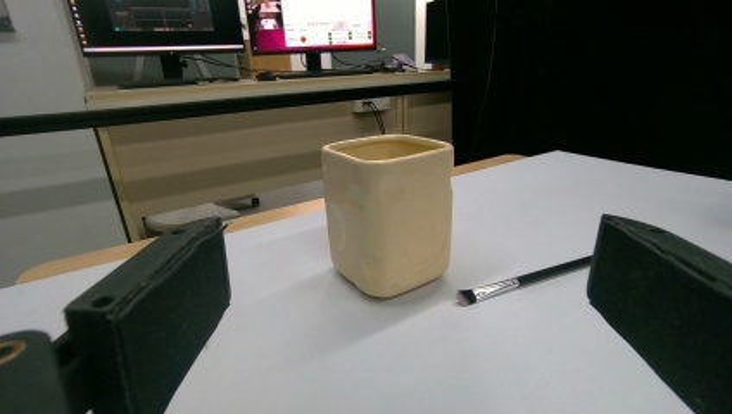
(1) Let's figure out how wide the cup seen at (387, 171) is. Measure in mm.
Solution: 96mm
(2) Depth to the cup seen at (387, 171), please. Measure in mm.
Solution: 244mm
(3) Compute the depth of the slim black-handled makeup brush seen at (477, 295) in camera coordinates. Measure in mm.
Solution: 283mm
